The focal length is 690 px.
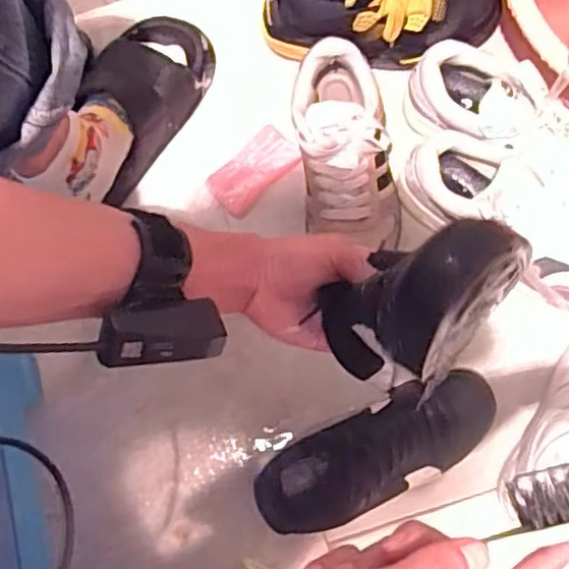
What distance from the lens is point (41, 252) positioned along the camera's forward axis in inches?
14.41

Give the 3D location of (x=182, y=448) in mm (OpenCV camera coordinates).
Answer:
(-107, 173, 743)

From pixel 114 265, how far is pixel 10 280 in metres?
0.057

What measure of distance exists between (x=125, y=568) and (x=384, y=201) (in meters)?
0.473

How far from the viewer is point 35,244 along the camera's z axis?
36.4 cm

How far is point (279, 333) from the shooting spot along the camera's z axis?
0.484 metres

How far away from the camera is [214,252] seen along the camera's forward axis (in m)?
0.456

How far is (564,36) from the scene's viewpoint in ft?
2.124

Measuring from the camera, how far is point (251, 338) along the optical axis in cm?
73.8

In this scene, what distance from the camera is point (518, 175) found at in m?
0.653

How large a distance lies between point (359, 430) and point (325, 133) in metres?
0.294

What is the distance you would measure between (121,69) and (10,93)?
0.899 feet

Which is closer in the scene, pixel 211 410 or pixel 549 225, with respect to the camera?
pixel 549 225

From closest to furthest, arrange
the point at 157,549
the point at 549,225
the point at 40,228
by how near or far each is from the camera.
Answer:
the point at 40,228 → the point at 549,225 → the point at 157,549

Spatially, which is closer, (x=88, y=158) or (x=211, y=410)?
(x=88, y=158)

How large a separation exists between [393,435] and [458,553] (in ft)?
1.186

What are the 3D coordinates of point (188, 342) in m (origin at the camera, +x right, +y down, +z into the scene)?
(-0.055, 0.033, 0.404)

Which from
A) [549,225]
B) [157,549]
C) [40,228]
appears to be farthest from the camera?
[157,549]

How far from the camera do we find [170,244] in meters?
0.420

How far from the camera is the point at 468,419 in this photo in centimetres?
69.8

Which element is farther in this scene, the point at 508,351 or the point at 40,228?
the point at 508,351

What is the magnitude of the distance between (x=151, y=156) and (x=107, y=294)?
385mm

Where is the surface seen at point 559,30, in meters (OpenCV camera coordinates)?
(0.267, -0.247, 0.651)
